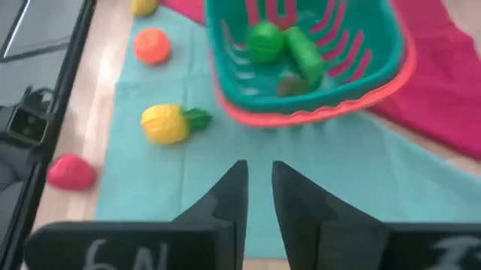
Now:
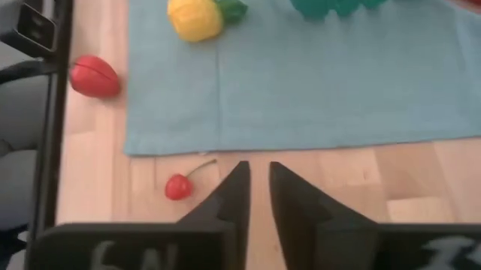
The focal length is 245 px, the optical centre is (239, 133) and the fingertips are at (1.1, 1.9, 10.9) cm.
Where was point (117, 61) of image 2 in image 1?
[96, 157]
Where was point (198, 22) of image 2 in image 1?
[165, 132]
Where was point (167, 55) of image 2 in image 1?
[139, 155]
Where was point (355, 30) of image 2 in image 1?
[302, 143]
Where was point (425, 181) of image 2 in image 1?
out of view
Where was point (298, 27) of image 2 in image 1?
[254, 137]
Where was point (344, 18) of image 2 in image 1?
[293, 132]
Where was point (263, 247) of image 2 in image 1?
out of view
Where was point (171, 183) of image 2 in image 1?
out of view
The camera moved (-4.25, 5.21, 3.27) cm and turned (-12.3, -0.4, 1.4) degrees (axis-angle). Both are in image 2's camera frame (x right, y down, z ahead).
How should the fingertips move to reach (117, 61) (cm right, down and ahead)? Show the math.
Same point in image 1: (96, 157)
Lens distortion: small
With the camera's turn undone = (96, 157) rotated by (12.3, 0.4, -1.4) degrees = (98, 108)
Shift in y = 108 - 61 = 47 px
Pixels from centre = 108 - 133 = -25 px
Depth = (focal length * move down - pixels from centre * move ahead) / shift = (245 * 5.21 - (-25) * 3.27) / 47 = (1276.45 - (-81.75)) / 47 = 1358.2 / 47 = 28.9 cm
Right of the camera: about -14.5 cm
Down from the camera: about -8.6 cm
Offset = (right, down, depth) - fingertips = (-14.5, -8.6, 28.9) - (1.1, 1.9, 10.9) = (-15.6, -10.5, 18.0) cm
If I closed now, would that point be between the fingertips? no
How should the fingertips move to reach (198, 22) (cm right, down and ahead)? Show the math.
Same point in image 1: (165, 132)
Lens distortion: small
With the camera's turn undone = (165, 132) rotated by (12.3, 0.4, -1.4) degrees = (164, 80)
Shift in y = 80 - 22 = 58 px
Pixels from centre = 80 - 133 = -53 px
Depth = (focal length * move down - pixels from centre * move ahead) / shift = (245 * 5.21 - (-53) * 3.27) / 58 = (1276.45 - (-173.31)) / 58 = 1449.76 / 58 = 25.0 cm
Right of the camera = (x - centre x) * depth / focal length = (198 - 239) * 25.0 / 245 = -4.2 cm
Down from the camera = (y - centre y) * depth / focal length = (22 - 133) * 25.0 / 245 = -11.3 cm
Offset = (right, down, depth) - fingertips = (-4.2, -11.3, 25.0) - (1.1, 1.9, 10.9) = (-5.3, -13.2, 14.1) cm
If I closed now, would that point be between the fingertips? no
